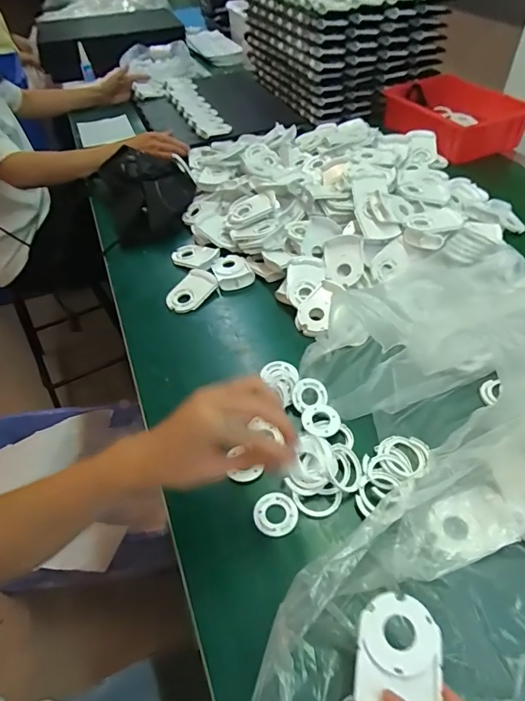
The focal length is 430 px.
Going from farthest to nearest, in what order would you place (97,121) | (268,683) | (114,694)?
(97,121) → (114,694) → (268,683)

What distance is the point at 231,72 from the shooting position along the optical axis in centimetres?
145.6

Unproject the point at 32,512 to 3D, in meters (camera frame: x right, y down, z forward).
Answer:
(-0.198, 0.140, 0.374)

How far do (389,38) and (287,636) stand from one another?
126.6cm

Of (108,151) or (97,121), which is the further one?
(97,121)

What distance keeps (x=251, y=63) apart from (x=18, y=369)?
1.50 metres

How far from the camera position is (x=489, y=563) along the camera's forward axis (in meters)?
0.40

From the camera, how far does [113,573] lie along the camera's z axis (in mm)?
1103

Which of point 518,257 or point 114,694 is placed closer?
point 114,694

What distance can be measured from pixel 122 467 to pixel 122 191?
652mm

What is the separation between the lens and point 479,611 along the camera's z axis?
369mm

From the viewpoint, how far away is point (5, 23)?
6.391 ft

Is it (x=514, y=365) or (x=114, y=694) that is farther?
(x=114, y=694)

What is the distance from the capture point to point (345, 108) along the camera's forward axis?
1164mm

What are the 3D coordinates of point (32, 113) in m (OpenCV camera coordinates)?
(-0.660, -0.680, 1.272)

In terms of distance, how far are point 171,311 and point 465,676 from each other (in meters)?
0.55

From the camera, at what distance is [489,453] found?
0.42m

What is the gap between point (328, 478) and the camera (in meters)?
0.44

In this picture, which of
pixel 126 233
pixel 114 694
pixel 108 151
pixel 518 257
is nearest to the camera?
pixel 114 694

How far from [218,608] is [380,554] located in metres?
0.16

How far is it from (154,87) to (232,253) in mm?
862

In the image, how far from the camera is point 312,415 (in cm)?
51.4

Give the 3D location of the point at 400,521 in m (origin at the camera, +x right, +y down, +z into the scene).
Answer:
(0.134, 0.166, 0.418)
